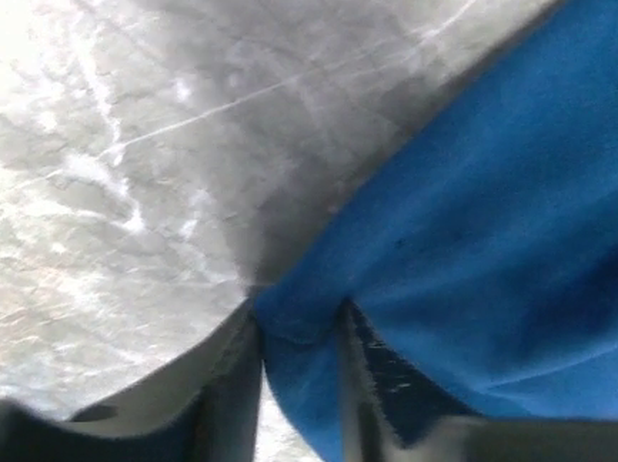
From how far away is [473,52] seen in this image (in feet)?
0.33

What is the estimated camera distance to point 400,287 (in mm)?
134

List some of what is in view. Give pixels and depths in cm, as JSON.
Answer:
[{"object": "t-shirt", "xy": [583, 213], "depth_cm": 12.1}]

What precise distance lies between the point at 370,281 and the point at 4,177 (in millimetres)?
82

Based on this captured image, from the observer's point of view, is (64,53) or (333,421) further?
(333,421)

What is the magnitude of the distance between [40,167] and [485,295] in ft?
0.35

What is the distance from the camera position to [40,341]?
0.16m

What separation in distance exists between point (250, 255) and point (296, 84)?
0.05 metres

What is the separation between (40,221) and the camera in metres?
0.12

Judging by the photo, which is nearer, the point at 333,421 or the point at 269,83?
the point at 269,83

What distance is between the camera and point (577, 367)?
6.43 inches

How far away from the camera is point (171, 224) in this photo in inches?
5.00

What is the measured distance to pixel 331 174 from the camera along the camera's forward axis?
11.9 cm

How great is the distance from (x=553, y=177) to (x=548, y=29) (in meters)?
0.03

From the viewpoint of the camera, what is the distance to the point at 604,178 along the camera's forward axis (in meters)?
0.11

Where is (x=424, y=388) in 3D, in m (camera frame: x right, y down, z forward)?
(0.018, 0.025, 0.086)

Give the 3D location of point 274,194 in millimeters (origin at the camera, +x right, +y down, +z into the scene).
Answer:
(-7, -8, 122)

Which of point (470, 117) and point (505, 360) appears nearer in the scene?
point (470, 117)
